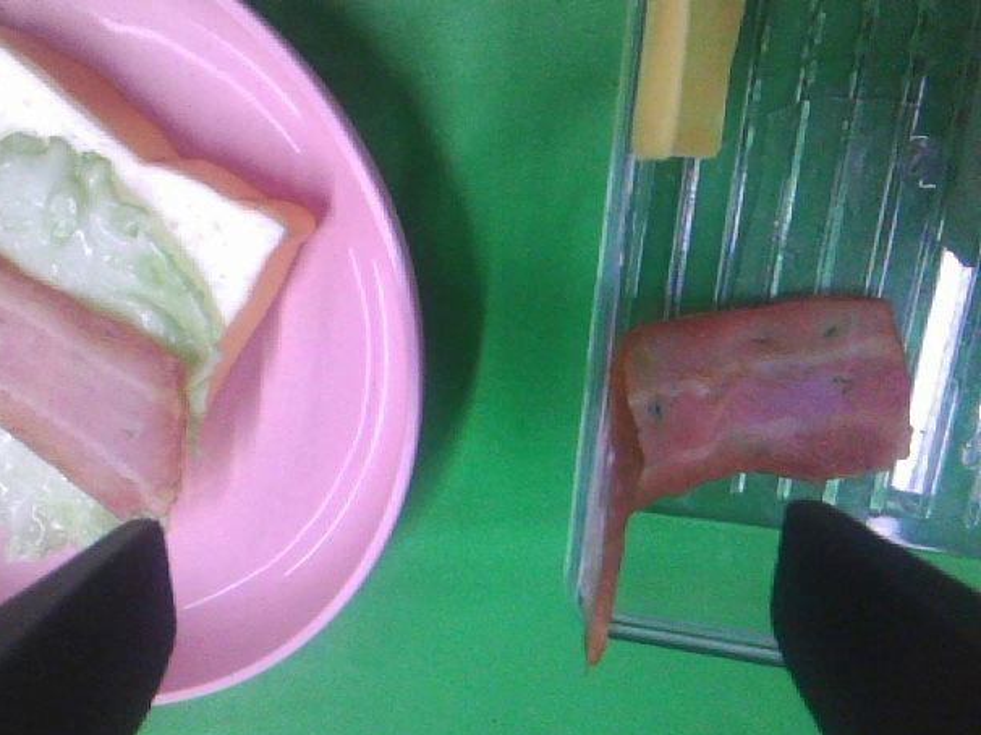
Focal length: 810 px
hand-cam up/down offset from the gripper axis to the sandwich @ (76, 324)	11 mm up.
side shift to align with the bacon @ (763, 407)	73 mm right.
offset to the cheese @ (688, 73), gripper frame	31 mm right; 69 mm up; 18 mm forward.
the sandwich @ (76, 324) lateral displacement from the fingertips	90 mm left.
